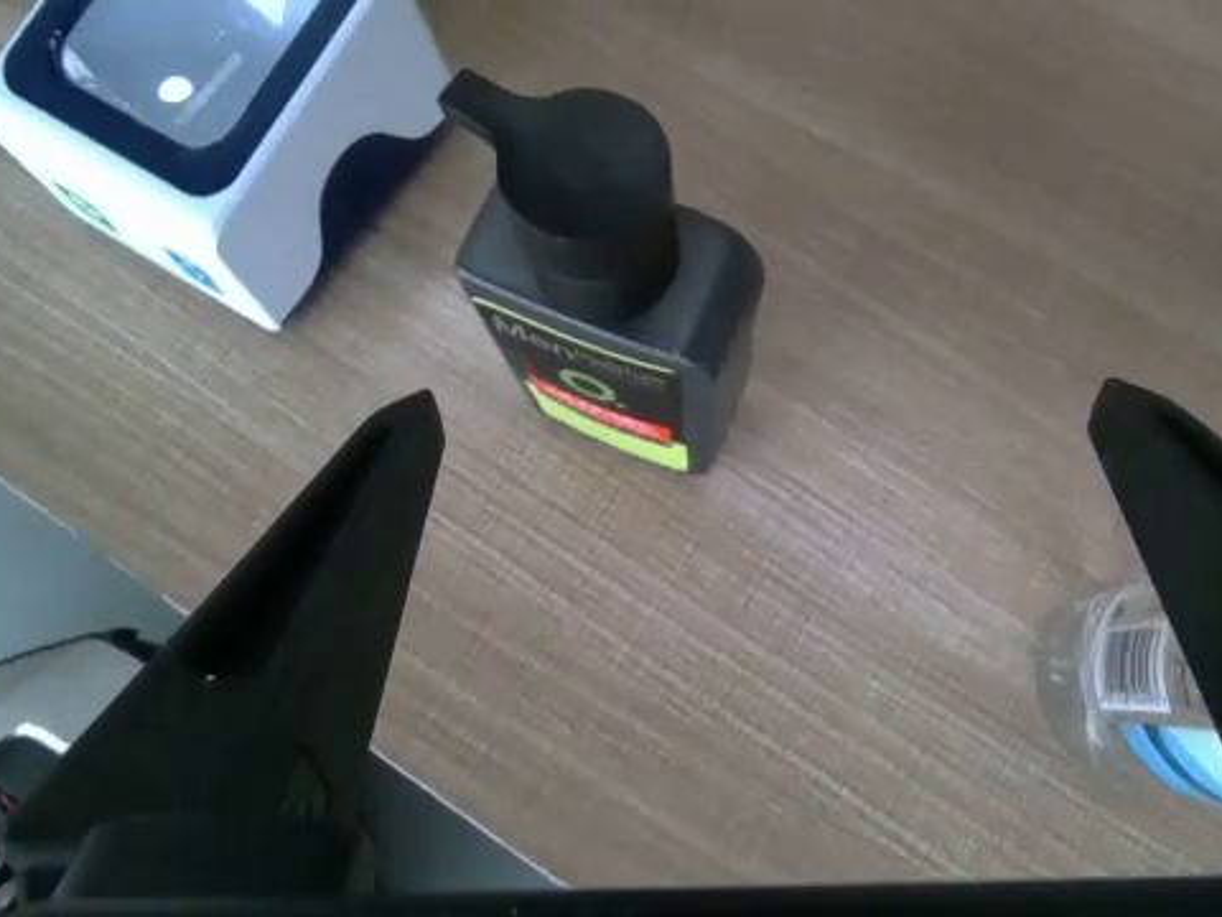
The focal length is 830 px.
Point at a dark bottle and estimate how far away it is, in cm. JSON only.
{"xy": [612, 281], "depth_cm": 16.4}
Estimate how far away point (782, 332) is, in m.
0.29
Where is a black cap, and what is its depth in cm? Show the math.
Pixel: (579, 141)
Endpoints: (510, 212), (663, 130)
Size in the image = √((663 − 510)² + (212 − 130)²) = 174 px
Real size ≈ 3.2 cm
Distance from the camera = focal length × real size ÷ size in the image = 830 × 3.2 ÷ 174 = 15.3 cm
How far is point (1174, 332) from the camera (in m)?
0.29
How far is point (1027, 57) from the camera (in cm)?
31.9
